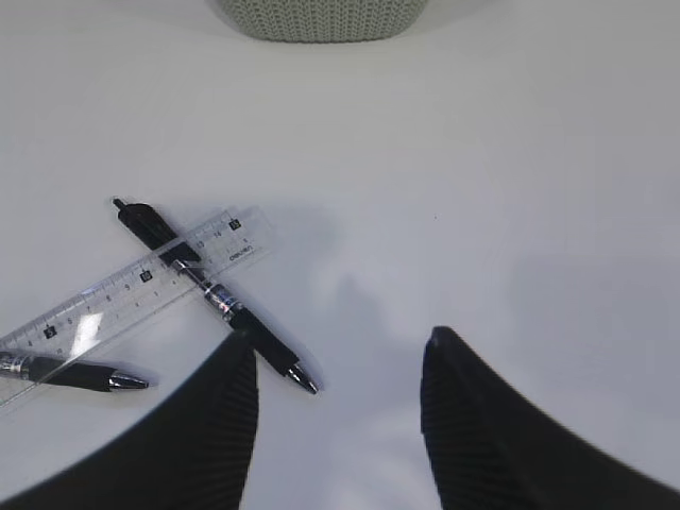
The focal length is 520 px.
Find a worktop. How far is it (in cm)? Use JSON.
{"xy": [510, 158], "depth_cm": 29.4}
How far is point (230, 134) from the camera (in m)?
0.301
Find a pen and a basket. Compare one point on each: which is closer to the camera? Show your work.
Pen: pixel (211, 298), depth ~ 25.6 cm
Basket: pixel (318, 16), depth ~ 29.5 cm
Compare the depths: 25.6 < 29.5
Answer: pen
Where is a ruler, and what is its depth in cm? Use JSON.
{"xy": [129, 287], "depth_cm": 25.7}
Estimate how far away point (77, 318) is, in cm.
25.1
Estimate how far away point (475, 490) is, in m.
0.082
